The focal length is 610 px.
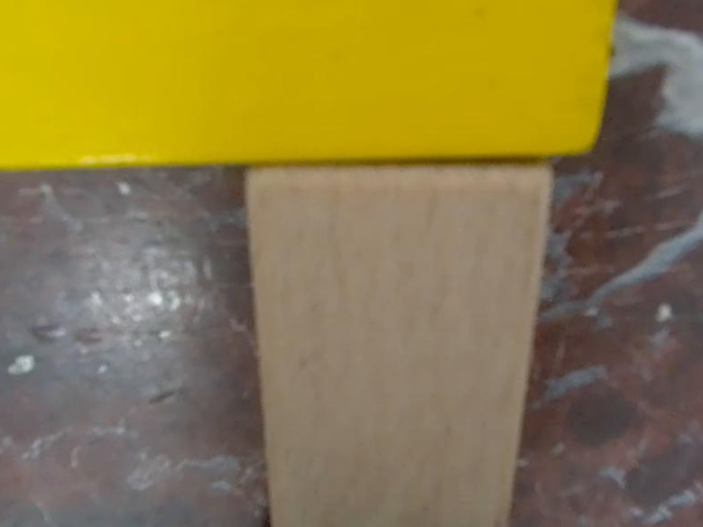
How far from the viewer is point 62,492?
96mm

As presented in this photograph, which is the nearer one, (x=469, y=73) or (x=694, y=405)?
(x=469, y=73)

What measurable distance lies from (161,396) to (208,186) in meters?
0.03

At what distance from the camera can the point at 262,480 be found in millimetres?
94

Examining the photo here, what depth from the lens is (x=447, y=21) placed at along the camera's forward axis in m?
0.05

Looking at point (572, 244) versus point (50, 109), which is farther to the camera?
point (572, 244)

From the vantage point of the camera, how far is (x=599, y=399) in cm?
8.6

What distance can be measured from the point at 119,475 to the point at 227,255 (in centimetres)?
3.9

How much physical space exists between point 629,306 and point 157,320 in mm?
62

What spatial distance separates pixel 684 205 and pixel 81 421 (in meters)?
0.09

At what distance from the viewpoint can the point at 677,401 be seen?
0.09 metres

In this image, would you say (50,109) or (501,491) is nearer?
(50,109)

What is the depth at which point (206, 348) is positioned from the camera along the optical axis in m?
0.08

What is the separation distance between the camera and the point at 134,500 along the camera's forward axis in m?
0.10

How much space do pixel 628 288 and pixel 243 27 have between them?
2.25 inches

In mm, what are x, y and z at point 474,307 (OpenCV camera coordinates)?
(13, 4, 62)

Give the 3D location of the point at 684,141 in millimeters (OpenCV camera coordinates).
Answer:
(39, -13, 69)

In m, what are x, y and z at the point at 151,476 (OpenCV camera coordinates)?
(-0.029, 0.029, 0.094)

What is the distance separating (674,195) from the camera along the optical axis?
72mm

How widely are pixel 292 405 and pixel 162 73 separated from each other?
0.04 m

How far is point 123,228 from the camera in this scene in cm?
7.6
